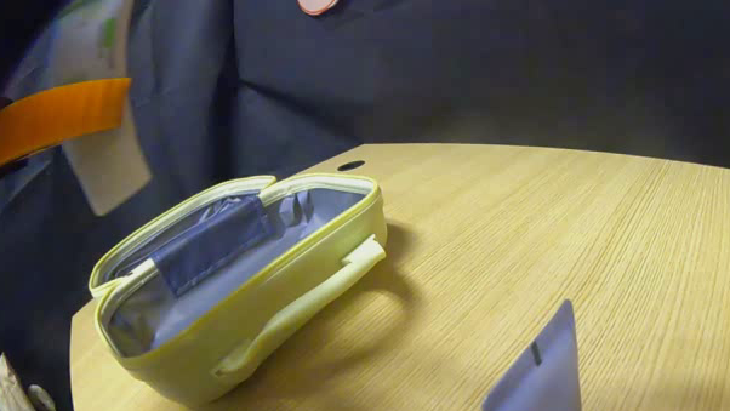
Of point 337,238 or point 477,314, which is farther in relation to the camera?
point 337,238

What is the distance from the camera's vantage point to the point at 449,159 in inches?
24.29

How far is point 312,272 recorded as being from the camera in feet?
0.950

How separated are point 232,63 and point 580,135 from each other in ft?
2.987

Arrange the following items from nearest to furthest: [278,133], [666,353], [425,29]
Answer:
[666,353], [425,29], [278,133]

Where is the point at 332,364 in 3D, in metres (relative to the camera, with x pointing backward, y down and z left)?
(-0.261, 0.120, 0.028)

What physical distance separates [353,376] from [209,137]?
3.129 feet

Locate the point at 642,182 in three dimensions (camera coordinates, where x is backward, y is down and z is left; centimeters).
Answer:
(-38.1, -4.6, -30.8)

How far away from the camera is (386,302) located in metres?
0.308

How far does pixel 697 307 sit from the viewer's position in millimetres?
186

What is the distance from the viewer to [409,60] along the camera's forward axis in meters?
0.668

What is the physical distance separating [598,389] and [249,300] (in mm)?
225

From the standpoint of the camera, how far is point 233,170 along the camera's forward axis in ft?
3.639

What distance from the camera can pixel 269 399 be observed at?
0.248m

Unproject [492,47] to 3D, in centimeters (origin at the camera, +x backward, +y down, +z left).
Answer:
(-54.4, -27.5, -16.1)

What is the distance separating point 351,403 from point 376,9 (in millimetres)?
682

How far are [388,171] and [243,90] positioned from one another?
0.632 m

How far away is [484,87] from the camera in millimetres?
596

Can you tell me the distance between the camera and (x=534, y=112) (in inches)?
21.96

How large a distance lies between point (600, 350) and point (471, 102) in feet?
1.741

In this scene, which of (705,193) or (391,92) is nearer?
(705,193)

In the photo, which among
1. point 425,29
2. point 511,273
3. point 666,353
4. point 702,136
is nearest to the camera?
point 666,353

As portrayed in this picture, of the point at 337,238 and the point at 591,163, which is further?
the point at 591,163
